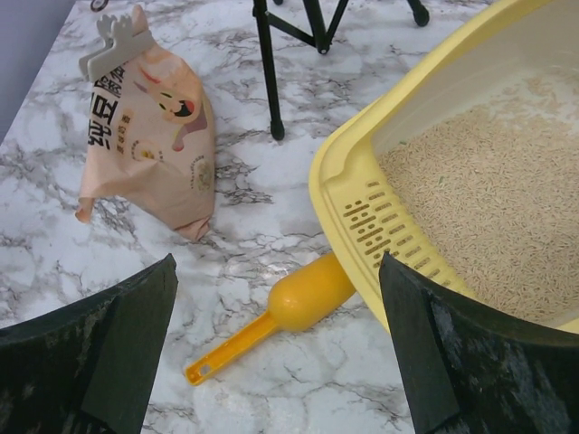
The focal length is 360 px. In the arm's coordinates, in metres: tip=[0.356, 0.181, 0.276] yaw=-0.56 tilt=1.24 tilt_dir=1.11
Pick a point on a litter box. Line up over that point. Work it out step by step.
Litter box: at (517, 38)
Where the gripper would land: (352, 316)
Offset right in the image ≈ 0.197 m
Offset up in the image ≈ 0.268 m
Image right, in the arm's axes = (cos(yaw), sin(yaw)) = (cos(-0.56), sin(-0.56)) = (0.847, -0.531)
Image up, in the arm's axes = (-sin(yaw), cos(yaw)) = (0.531, 0.847)
Move = offset right * image right + offset up * image up = 0.197 * (0.847, -0.531) + 0.268 * (0.531, 0.847) = (0.309, 0.122) m
Goal = tip + move = (0.356, 0.181) + (0.309, 0.122) = (0.665, 0.303) m
Length of the move = sqrt(0.309^2 + 0.122^2) = 0.332 m
Lined up before moving (within 0.02 m)? 0.332 >= 0.02, so no
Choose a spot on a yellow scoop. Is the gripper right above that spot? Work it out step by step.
Yellow scoop: at (308, 294)
Where the gripper would land: (352, 316)
Offset right in the image ≈ -0.040 m
Offset up in the image ≈ 0.021 m
Image right, in the arm's axes = (cos(yaw), sin(yaw)) = (cos(-0.56), sin(-0.56)) = (0.847, -0.531)
Image up, in the arm's axes = (-sin(yaw), cos(yaw)) = (0.531, 0.847)
Move = offset right * image right + offset up * image up = -0.040 * (0.847, -0.531) + 0.021 * (0.531, 0.847) = (-0.023, 0.039) m
Goal = tip + move = (0.356, 0.181) + (-0.023, 0.039) = (0.333, 0.220) m
Length of the move = sqrt((-0.023)^2 + 0.039^2) = 0.045 m
Lined up (within 0.02 m)? 0.045 >= 0.02, so no
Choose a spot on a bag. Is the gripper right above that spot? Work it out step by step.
Bag: at (151, 128)
Where the gripper would land: (352, 316)
Offset right in the image ≈ -0.184 m
Offset up in the image ≈ 0.189 m
Image right, in the arm's axes = (cos(yaw), sin(yaw)) = (cos(-0.56), sin(-0.56)) = (0.847, -0.531)
Image up, in the arm's axes = (-sin(yaw), cos(yaw)) = (0.531, 0.847)
Move = offset right * image right + offset up * image up = -0.184 * (0.847, -0.531) + 0.189 * (0.531, 0.847) = (-0.055, 0.258) m
Goal = tip + move = (0.356, 0.181) + (-0.055, 0.258) = (0.301, 0.439) m
Length of the move = sqrt((-0.055)^2 + 0.258^2) = 0.264 m
Lined up (within 0.02 m)? 0.264 >= 0.02, so no
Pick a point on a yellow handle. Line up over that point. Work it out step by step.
Yellow handle: at (258, 330)
Where the gripper would land: (352, 316)
Offset right in the image ≈ -0.102 m
Offset up in the image ≈ -0.012 m
Image right, in the arm's axes = (cos(yaw), sin(yaw)) = (cos(-0.56), sin(-0.56)) = (0.847, -0.531)
Image up, in the arm's axes = (-sin(yaw), cos(yaw)) = (0.531, 0.847)
Move = offset right * image right + offset up * image up = -0.102 * (0.847, -0.531) + (-0.012) * (0.531, 0.847) = (-0.093, 0.044) m
Goal = tip + move = (0.356, 0.181) + (-0.093, 0.044) = (0.263, 0.225) m
Length of the move = sqrt((-0.093)^2 + 0.044^2) = 0.103 m
Lined up before moving (within 0.02 m)? 0.103 >= 0.02, so no
